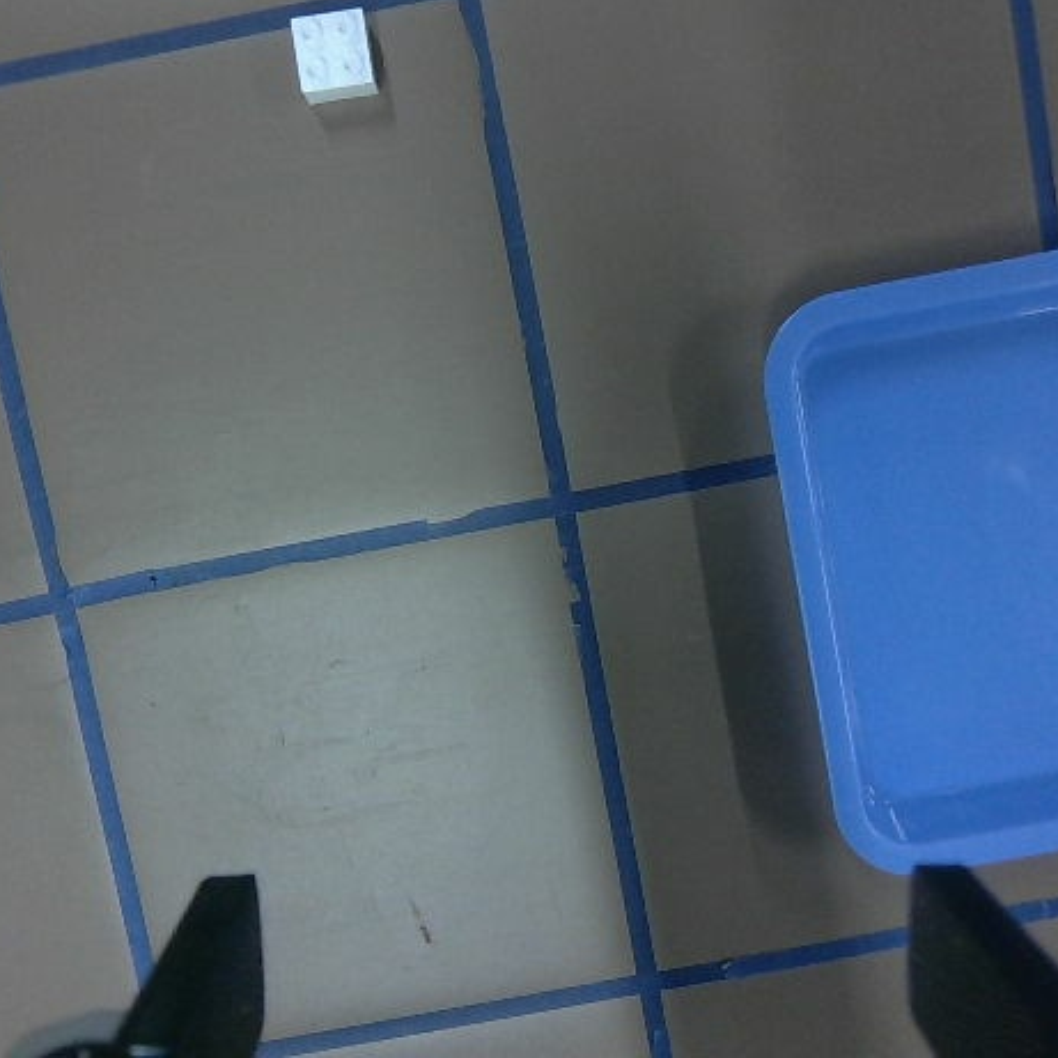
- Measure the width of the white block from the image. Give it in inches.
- 1.2in
